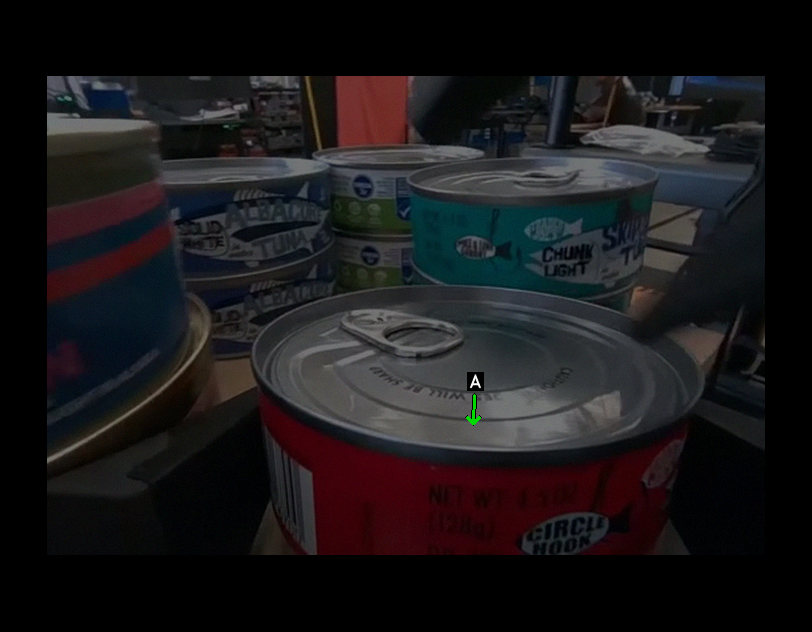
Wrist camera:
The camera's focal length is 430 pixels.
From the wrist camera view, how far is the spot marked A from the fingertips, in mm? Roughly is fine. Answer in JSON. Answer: {"result_mm": 44}
